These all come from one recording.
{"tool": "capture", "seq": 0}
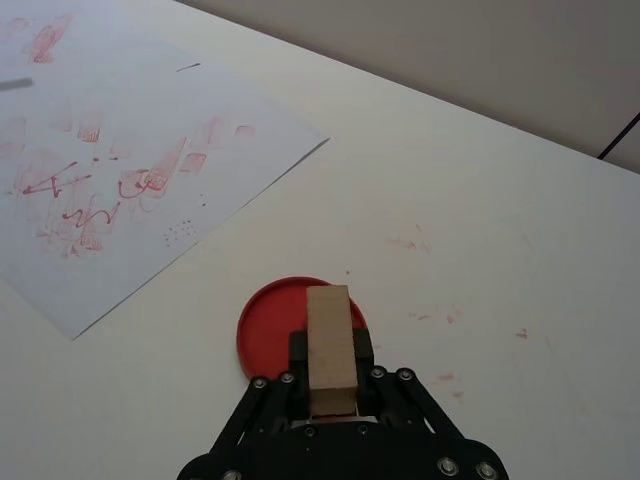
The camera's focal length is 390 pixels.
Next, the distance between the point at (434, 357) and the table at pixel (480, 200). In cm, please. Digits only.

12.4

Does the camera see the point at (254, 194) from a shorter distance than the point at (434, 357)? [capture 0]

nope

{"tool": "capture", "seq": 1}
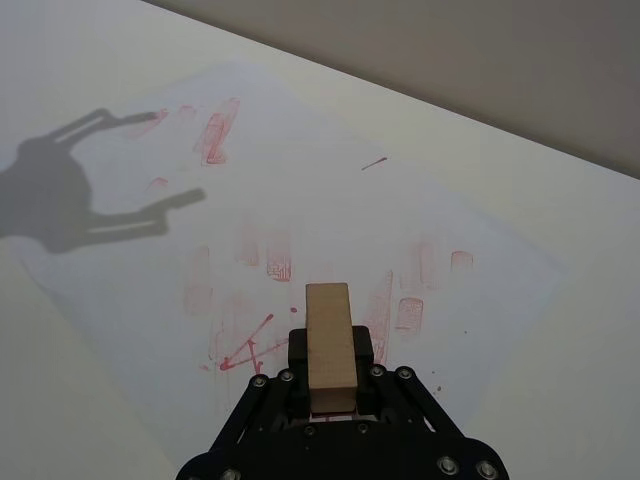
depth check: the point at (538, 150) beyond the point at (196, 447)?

yep

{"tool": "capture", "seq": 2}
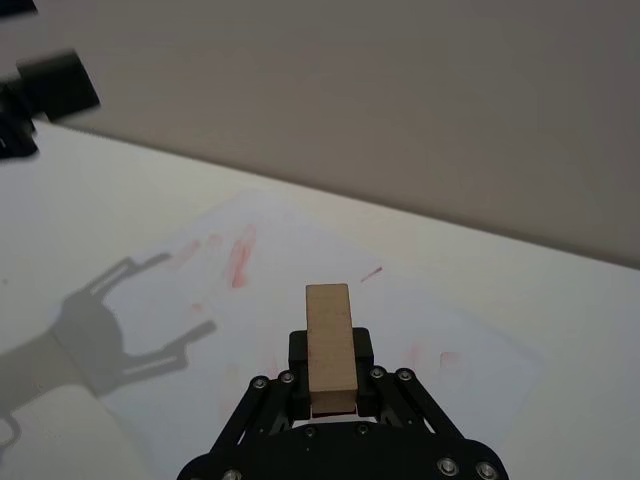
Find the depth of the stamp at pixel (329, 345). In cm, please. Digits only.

15.2

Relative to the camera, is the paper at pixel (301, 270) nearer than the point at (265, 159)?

yep

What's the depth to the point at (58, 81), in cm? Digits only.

14.6

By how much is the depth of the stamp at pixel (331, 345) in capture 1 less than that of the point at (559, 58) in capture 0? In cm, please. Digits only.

16.4

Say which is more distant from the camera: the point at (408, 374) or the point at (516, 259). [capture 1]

point at (516, 259)

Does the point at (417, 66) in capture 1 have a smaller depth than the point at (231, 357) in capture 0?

nope

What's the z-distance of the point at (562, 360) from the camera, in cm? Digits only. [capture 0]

23.2

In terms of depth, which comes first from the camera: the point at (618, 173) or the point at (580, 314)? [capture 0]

point at (580, 314)

